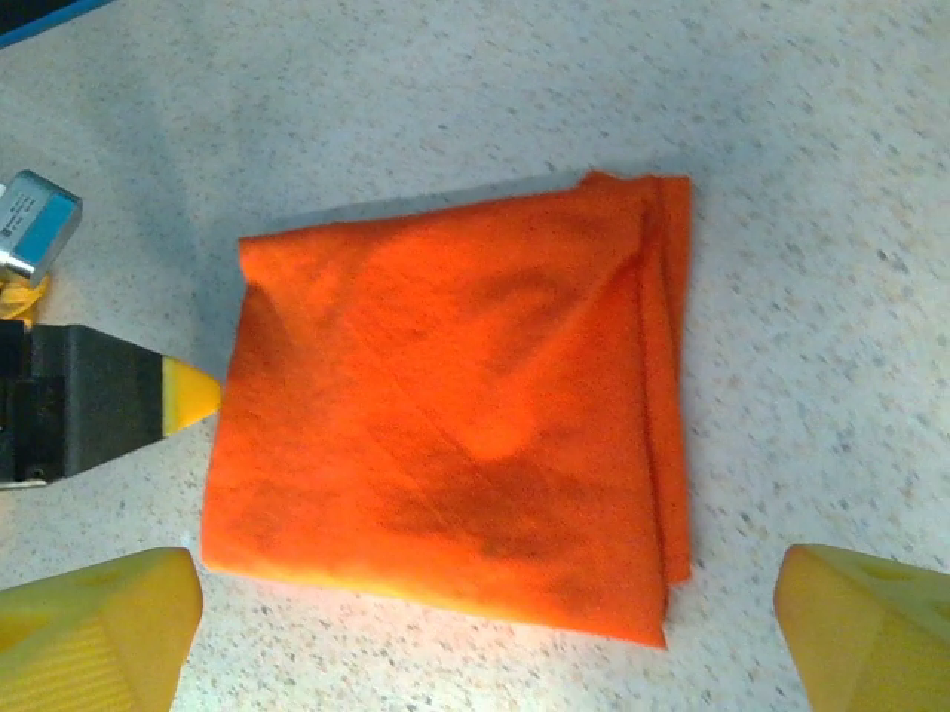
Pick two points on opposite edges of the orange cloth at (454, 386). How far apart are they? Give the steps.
True span ≈ 17.3 cm
Opposite edges: (442, 606), (464, 206)
Span in the image = sqrt((464 - 442)^2 + (606 - 206)^2) = 401 px
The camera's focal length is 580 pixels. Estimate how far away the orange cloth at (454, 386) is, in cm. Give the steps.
Distance = focal length * true span / span in the image = 580 * 17.3 / 401 = 25.0 cm
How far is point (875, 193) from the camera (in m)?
0.218
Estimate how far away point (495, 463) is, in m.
0.243
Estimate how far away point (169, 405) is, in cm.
24.3
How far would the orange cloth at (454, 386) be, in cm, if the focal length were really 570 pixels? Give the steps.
Distance = focal length * true span / span in the image = 570 * 17.3 / 401 = 24.6 cm
